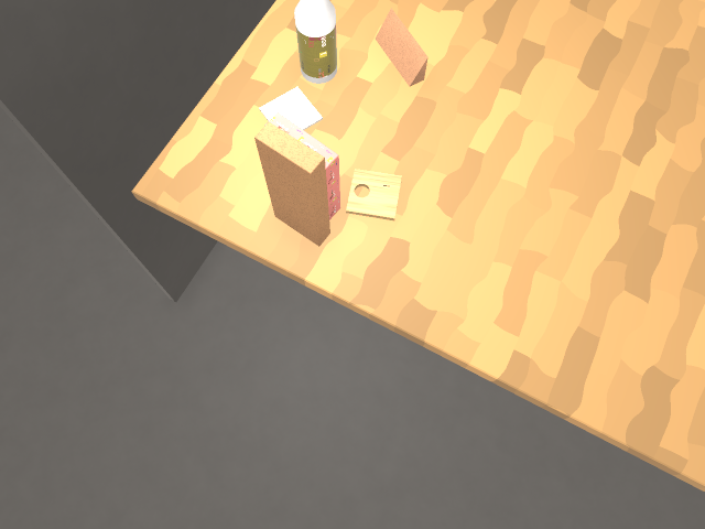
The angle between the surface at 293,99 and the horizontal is 0°.
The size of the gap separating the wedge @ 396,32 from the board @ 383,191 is 7.2 in.
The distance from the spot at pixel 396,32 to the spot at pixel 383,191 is 11.7 in.
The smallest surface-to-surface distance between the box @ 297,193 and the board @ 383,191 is 1.7 in.
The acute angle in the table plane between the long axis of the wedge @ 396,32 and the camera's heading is 30°.
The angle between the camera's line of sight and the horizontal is 68°.
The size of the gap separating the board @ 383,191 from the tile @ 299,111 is 4.5 in.
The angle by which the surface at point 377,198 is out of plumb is 90°.
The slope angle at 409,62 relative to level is 63°.
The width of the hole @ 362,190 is 1.0 in.
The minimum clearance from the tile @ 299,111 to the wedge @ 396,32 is 6.4 in.
